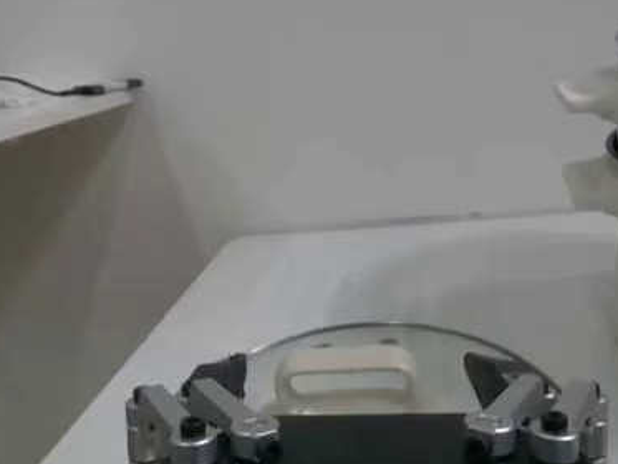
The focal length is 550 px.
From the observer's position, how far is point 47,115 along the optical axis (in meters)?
0.570

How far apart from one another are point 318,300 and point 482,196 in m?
0.269

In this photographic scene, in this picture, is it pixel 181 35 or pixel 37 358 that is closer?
pixel 181 35

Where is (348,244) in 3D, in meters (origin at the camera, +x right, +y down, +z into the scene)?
(0.048, 0.015, 0.657)

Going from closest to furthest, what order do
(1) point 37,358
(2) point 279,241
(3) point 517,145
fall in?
(3) point 517,145, (2) point 279,241, (1) point 37,358

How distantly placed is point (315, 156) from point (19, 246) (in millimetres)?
471

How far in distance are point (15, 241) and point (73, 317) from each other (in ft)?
0.461

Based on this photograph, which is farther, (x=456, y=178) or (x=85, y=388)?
(x=85, y=388)

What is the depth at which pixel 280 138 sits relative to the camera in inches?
27.26

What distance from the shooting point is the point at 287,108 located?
0.679 m

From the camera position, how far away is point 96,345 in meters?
0.852

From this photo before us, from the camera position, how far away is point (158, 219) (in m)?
0.762

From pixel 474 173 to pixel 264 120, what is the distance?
269 millimetres

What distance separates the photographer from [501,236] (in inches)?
24.06

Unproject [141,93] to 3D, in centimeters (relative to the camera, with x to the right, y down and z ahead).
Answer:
(-21.6, -17.8, 71.0)

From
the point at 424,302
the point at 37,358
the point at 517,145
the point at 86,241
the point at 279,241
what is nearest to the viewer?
the point at 424,302

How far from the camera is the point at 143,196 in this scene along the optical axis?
0.755 meters

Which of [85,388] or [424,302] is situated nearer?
[424,302]

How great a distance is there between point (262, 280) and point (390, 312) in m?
0.164

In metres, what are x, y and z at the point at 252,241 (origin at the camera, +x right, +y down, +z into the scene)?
(-0.074, 0.012, 0.719)

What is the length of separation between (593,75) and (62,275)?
0.751 m

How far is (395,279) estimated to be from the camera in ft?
1.812

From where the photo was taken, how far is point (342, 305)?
20.27 inches
